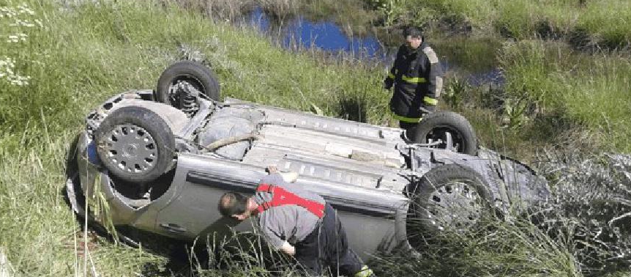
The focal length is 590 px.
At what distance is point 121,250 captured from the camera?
463 centimetres

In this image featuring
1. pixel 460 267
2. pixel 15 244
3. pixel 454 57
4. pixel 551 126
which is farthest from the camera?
pixel 454 57

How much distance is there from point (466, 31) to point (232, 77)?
6207mm

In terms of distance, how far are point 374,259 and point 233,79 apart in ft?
13.4

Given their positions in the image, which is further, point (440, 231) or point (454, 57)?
point (454, 57)

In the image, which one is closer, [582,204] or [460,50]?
[582,204]

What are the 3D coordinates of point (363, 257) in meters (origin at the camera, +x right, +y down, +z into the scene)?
(0.34, 0.85, 4.21)

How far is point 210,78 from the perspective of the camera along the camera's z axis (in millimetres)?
5638

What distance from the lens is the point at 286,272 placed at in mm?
3369

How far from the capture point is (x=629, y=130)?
6.77 metres

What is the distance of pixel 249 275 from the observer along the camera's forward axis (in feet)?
10.4

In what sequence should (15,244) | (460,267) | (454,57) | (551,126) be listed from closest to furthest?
(460,267) → (15,244) → (551,126) → (454,57)

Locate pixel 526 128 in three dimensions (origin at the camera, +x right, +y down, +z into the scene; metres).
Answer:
(2.74, -0.13, 7.73)

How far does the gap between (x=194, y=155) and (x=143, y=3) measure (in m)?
5.78

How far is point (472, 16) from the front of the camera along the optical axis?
1229cm

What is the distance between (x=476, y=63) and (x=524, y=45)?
1.06 metres

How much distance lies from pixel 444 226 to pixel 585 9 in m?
10.1

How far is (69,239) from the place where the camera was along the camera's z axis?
470cm

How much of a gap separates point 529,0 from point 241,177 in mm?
10207

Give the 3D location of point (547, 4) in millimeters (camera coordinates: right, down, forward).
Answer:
(4823, -2798, 12437)

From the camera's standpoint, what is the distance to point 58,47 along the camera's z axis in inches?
261

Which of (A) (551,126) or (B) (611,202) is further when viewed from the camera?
(A) (551,126)

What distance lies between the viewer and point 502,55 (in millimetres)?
10332
